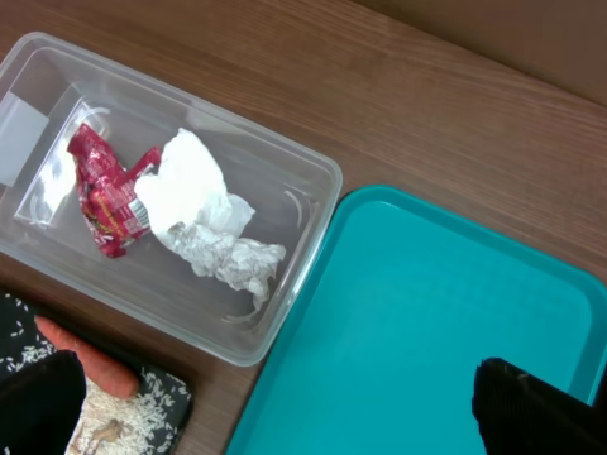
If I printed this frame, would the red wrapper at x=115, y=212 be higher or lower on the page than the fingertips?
higher
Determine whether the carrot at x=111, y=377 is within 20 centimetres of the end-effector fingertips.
no
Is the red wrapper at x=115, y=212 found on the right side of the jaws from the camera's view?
no
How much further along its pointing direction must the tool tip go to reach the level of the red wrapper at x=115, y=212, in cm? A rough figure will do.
roughly 30 centimetres
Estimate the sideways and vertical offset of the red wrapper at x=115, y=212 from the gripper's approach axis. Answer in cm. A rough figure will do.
left: 17 centimetres / down: 9 centimetres
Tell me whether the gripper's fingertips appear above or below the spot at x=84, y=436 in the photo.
above
